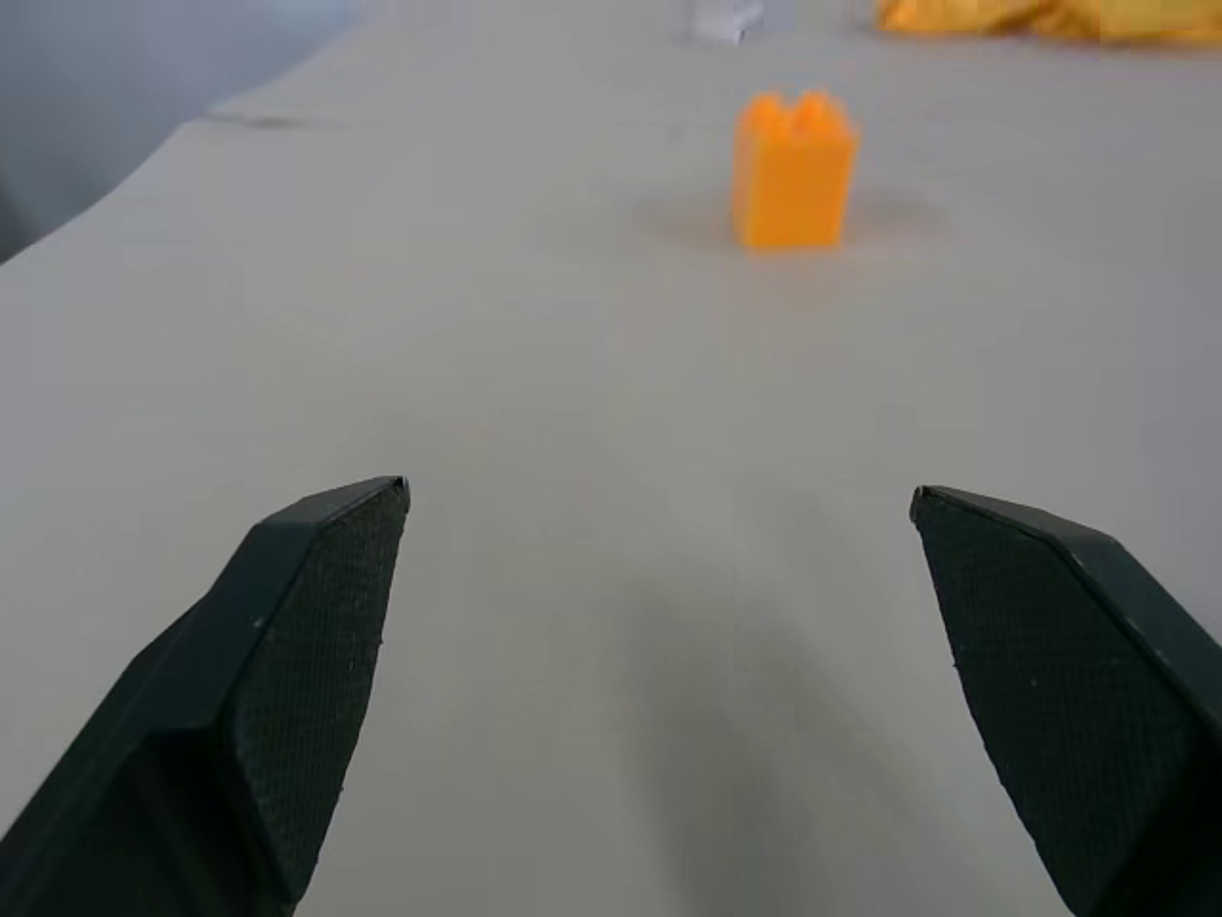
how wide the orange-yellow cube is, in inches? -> 1.6in
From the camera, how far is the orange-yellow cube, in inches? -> 9.4in
